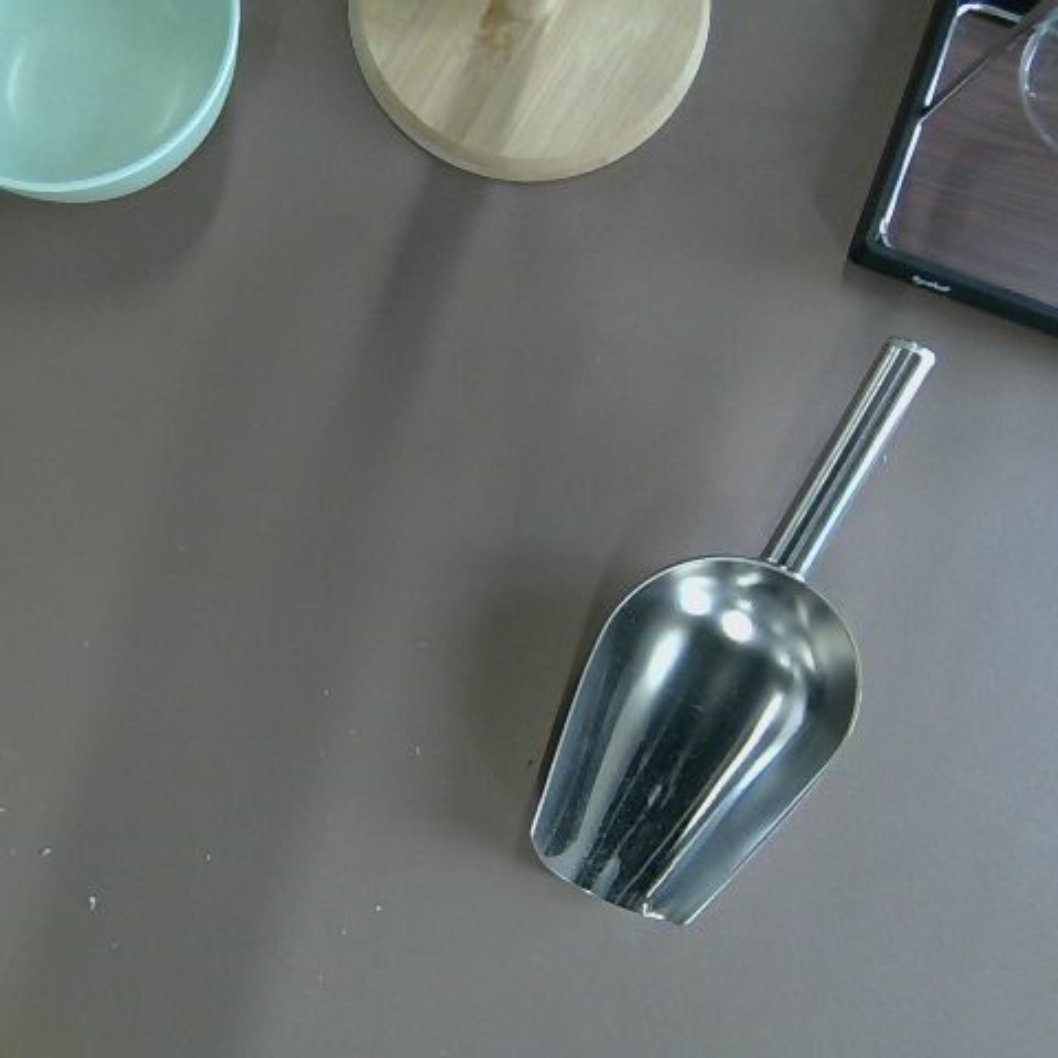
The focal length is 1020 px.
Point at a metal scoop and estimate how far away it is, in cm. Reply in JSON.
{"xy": [715, 704], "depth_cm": 38.5}
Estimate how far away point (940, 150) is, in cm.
42.0
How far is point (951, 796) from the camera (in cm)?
40.8
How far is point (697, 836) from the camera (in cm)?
38.5
